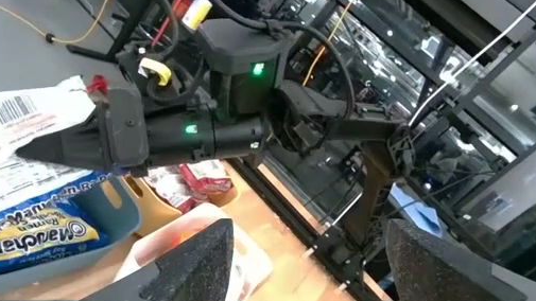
lateral gap from the gripper to the blue-yellow packet at pixel column 7, row 179: Left 9.0in
the blue-yellow packet at pixel column 7, row 179 along-axis offset from the fingertips: 6.3in
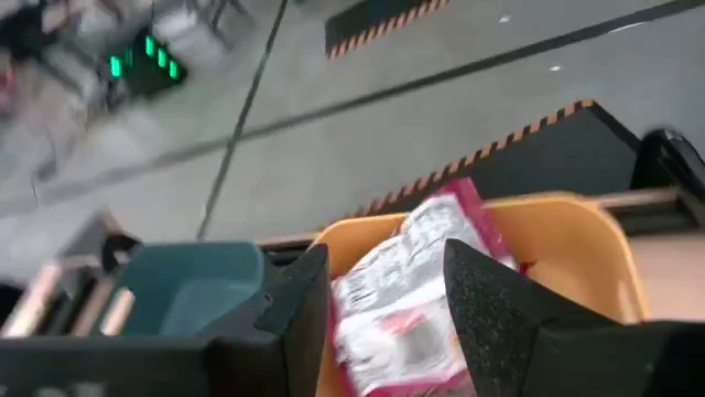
lateral gap from the gripper to the maroon packet at pixel column 413, row 280: Right 1.0in
the maroon packet at pixel column 413, row 280 along-axis offset from the fingertips: 3.3in
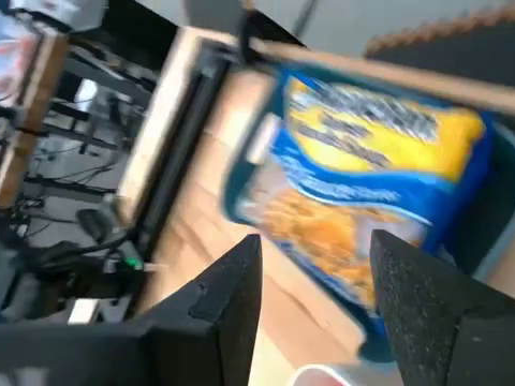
lateral gap from the gripper to the teal bin at pixel column 505, row 183: Right 4.7in
the teal bin at pixel column 505, row 183 along-axis offset from the fingertips: 3.6in
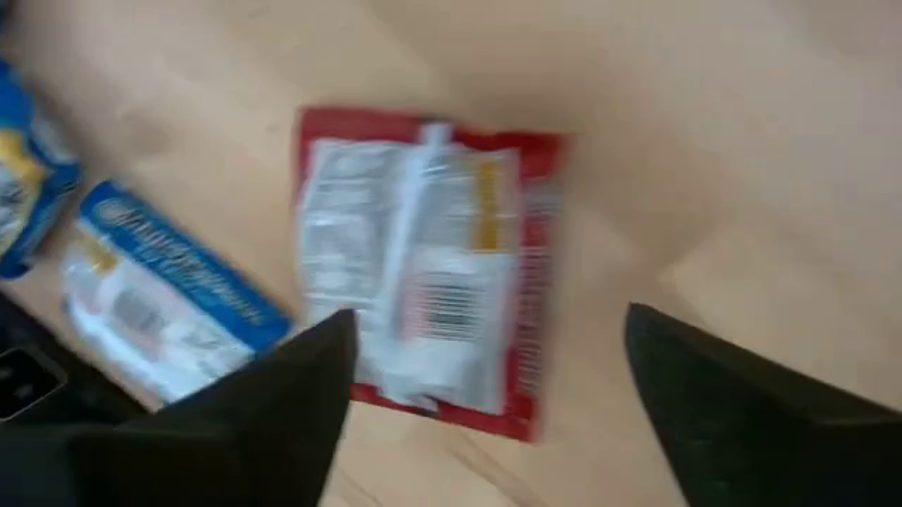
lateral gap from the gripper to the maroon packet at pixel column 424, row 254: Left 0.9in
the maroon packet at pixel column 424, row 254 along-axis offset from the fingertips: 3.9in
